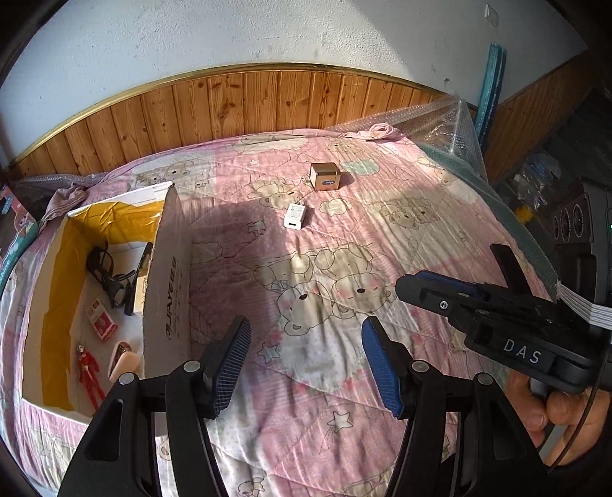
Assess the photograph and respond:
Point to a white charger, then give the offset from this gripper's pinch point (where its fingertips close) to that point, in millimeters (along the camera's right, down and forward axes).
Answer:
[295,216], offset (-17, -108, 268)

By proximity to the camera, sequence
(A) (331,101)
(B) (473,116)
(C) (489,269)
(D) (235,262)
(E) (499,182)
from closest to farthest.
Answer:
(D) (235,262), (C) (489,269), (A) (331,101), (B) (473,116), (E) (499,182)

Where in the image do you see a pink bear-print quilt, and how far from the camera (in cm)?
[344,249], 38.8 cm

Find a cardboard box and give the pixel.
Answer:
(166, 268)

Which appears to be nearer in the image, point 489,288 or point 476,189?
point 489,288

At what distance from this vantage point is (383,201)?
1.581 ft

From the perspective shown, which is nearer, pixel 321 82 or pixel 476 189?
pixel 321 82

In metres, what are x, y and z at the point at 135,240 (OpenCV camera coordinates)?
(-0.303, -0.033, 0.337)

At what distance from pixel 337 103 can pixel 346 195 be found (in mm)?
354

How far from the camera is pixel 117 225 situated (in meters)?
0.30

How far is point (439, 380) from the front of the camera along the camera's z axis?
6.6 centimetres

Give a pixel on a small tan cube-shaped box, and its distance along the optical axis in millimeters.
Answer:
(325,176), 455 millimeters

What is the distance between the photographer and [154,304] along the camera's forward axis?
7.33 inches

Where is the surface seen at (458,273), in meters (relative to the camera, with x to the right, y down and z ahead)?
(0.287, 0.027, 0.376)

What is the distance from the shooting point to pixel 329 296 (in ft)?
1.09

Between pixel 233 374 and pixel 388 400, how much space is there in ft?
0.21

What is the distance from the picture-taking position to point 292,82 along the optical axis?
1.653ft

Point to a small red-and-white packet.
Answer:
(101, 319)

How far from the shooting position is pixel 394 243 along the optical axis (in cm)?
40.5

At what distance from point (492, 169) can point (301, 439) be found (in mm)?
1599

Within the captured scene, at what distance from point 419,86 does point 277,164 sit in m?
0.60

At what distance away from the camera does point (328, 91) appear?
552mm
